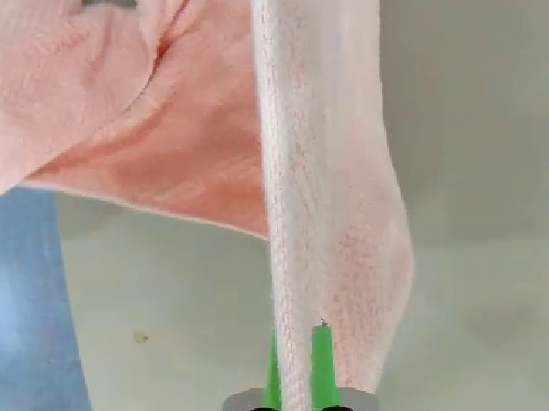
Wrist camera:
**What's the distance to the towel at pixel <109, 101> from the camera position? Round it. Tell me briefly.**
The towel at pixel <109, 101> lies at roughly 42 cm from the camera.

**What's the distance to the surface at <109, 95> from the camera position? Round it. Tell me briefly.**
The surface at <109, 95> lies at roughly 42 cm from the camera.

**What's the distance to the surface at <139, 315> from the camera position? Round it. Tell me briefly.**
The surface at <139, 315> lies at roughly 58 cm from the camera.

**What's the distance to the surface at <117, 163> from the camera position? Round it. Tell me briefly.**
The surface at <117, 163> lies at roughly 46 cm from the camera.

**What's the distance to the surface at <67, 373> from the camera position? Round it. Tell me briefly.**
The surface at <67, 373> lies at roughly 180 cm from the camera.

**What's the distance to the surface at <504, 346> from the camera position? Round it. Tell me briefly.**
The surface at <504, 346> lies at roughly 47 cm from the camera.

